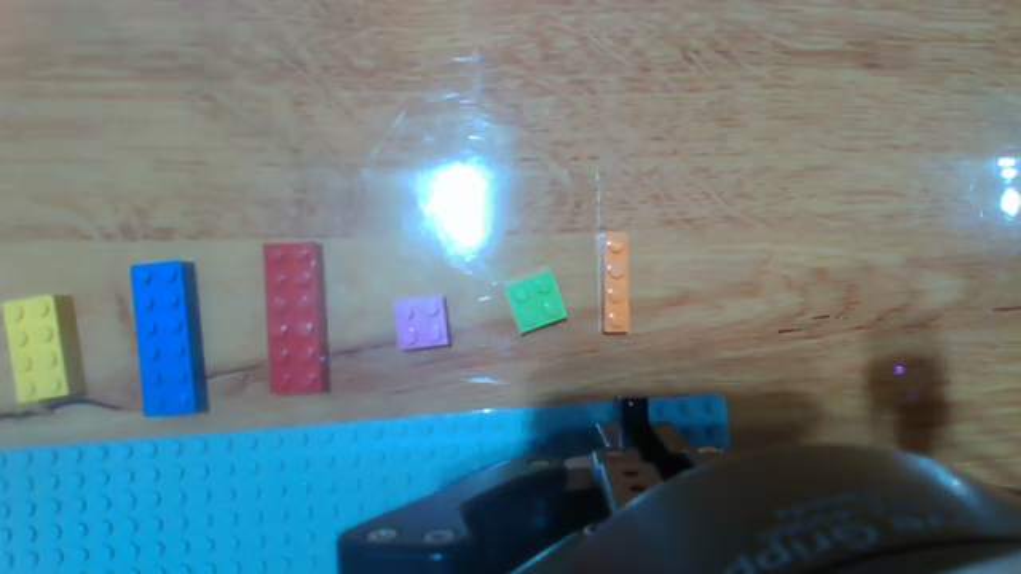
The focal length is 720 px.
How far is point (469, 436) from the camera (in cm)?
23.6
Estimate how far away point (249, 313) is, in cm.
23.8
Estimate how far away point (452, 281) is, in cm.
23.9
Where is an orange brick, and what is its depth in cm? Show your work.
Pixel: (614, 303)
Edge pixels: (613, 233), (615, 332)
Apparent size = √((615 - 613)² + (332 - 233)²) = 99 px
True size ≈ 3.2 cm
Distance from the camera = focal length × true size / apparent size = 720 × 3.2 / 99 = 23.3 cm
